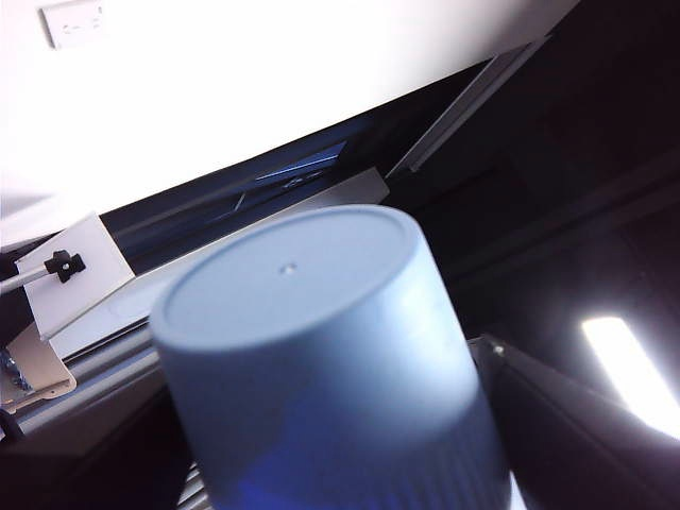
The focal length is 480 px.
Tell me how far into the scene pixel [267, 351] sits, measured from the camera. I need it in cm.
7.7
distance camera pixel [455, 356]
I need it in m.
0.089
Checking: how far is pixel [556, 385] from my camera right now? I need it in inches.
3.7
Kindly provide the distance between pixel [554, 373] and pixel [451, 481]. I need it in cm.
3.0
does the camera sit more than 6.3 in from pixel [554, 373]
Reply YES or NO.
NO.
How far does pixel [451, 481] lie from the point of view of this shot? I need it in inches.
3.3
